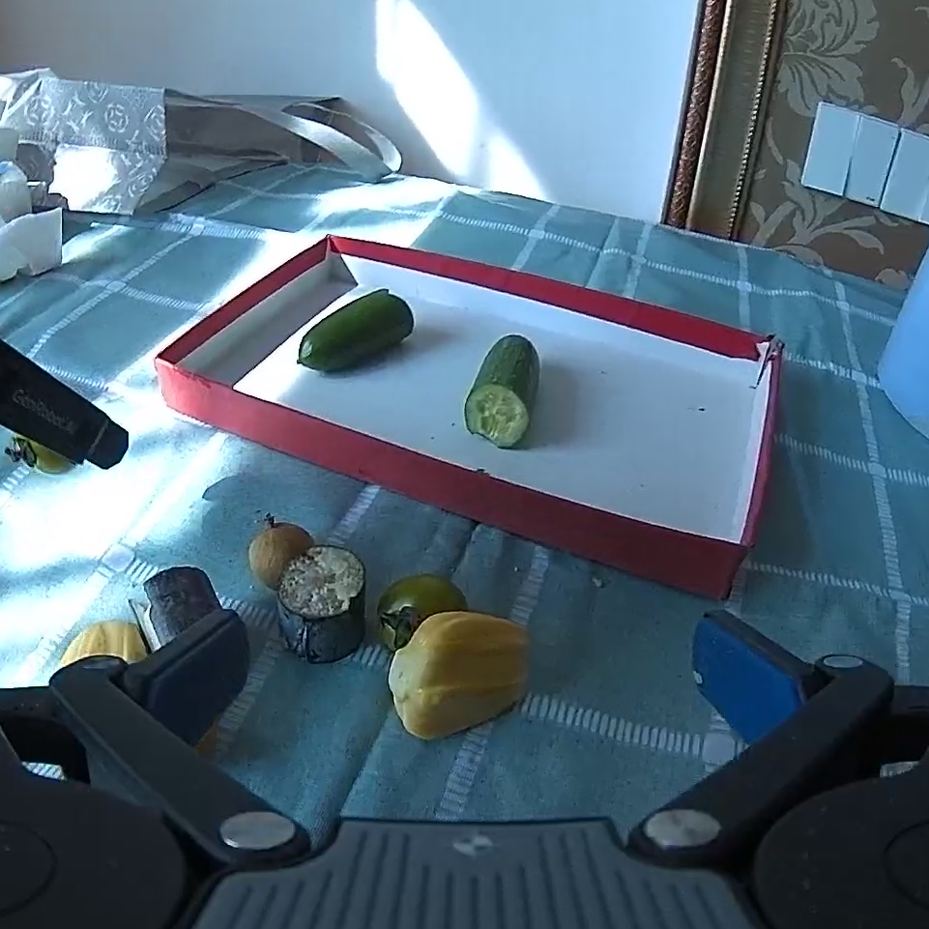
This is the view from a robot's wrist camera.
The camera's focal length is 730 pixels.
estimated width of the small cucumber at (502, 396):
3.2 cm
proximity winner the yellow ridged fruit at (458, 671) vs the small cucumber at (502, 396):
The yellow ridged fruit
width (the yellow ridged fruit at (458, 671)):
5.1 cm
sensor-to-red-rimmed white tray distance:
36.7 cm
